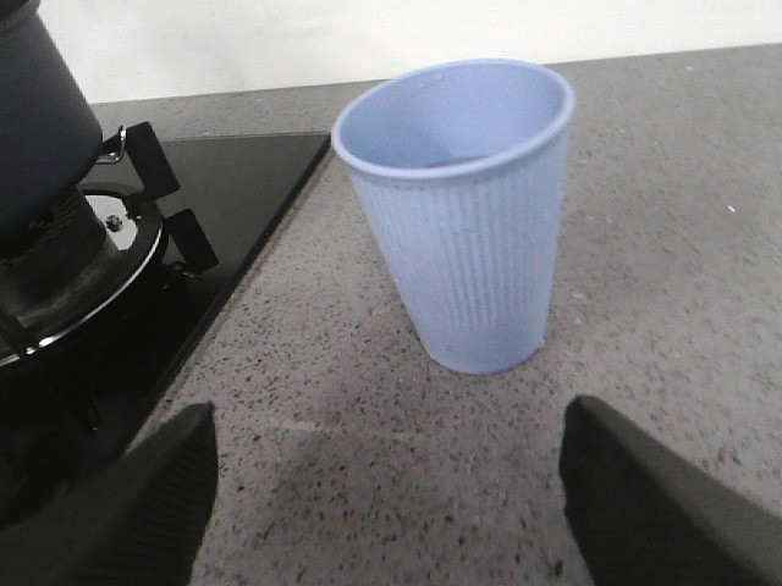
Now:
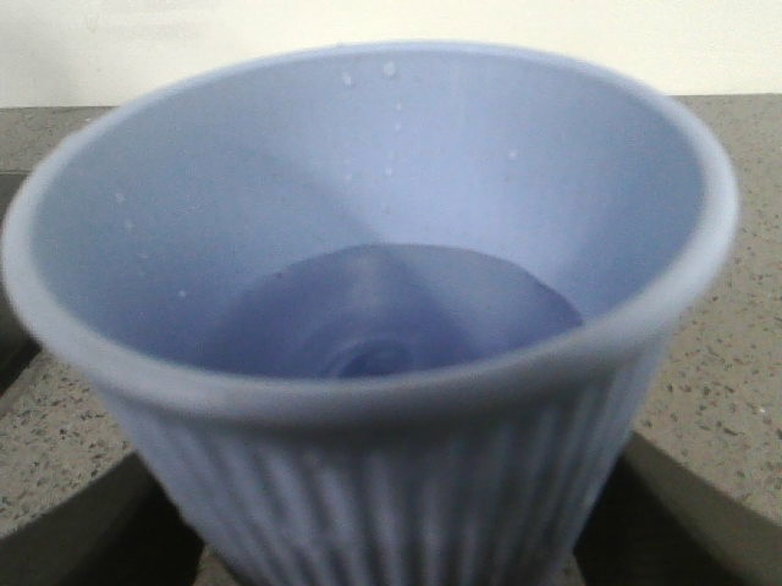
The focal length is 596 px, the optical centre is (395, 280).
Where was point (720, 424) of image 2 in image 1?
[660, 249]
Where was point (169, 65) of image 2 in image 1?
[312, 55]
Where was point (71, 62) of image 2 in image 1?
[244, 59]
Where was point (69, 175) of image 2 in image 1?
[346, 117]
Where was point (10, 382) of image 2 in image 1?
[259, 250]
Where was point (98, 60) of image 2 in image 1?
[263, 56]
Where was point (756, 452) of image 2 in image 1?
[677, 260]
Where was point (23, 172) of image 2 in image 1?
[229, 137]
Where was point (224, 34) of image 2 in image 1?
[350, 30]
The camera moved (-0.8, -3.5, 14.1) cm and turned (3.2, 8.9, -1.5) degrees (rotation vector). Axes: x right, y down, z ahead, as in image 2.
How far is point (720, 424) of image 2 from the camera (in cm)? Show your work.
Match in image 1: (660, 249)
Lens distortion: small
Corrected for the turn = (660, 249) rotated by (-3.2, -8.9, 1.5) degrees = (556, 289)
Disparity in x = 556 - 720 = -164 px
Pixels from centre = 556 - 395 = 161 px
Depth = (focal length * move right - pixels from centre * move ahead) / disparity = (596 * (-0.8) - 161 * 14.1) / (-164) = (-476.8 - 2270.1) / (-164) = -2746.9 / (-164) = 16.7 cm
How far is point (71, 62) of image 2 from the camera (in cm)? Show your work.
Match in image 1: (244, 59)
Lens distortion: small
Corrected for the turn = (244, 59) rotated by (-3.2, -8.9, 1.5) degrees = (150, 81)
Disparity in x = 150 - 71 = 79 px
Pixels from centre = 150 - 395 = -245 px
Depth = (focal length * move right - pixels from centre * move ahead) / disparity = (596 * (-0.8) - (-245) * 14.1) / 79 = (-476.8 - (-3454.5)) / 79 = 2977.7 / 79 = 37.7 cm
